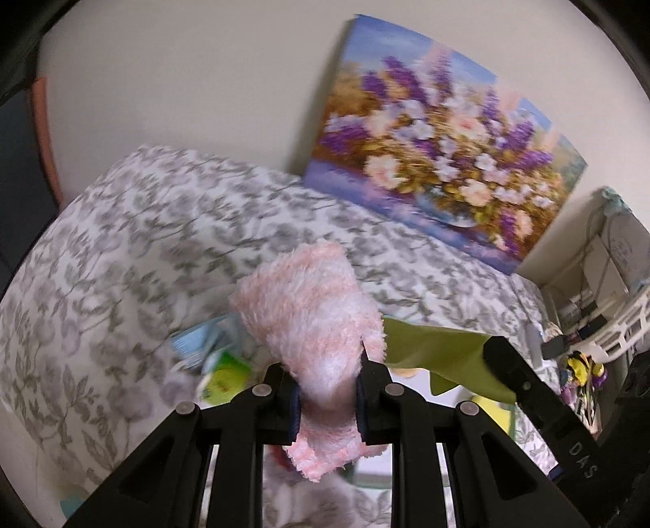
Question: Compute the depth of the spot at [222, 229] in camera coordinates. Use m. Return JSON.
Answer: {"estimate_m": 0.393}

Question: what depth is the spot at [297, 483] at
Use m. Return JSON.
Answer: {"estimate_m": 0.213}

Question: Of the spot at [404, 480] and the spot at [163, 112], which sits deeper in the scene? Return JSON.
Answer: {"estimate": "spot at [163, 112]"}

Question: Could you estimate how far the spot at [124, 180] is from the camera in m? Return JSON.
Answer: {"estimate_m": 0.400}

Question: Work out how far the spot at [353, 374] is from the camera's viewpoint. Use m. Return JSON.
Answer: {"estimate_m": 0.090}

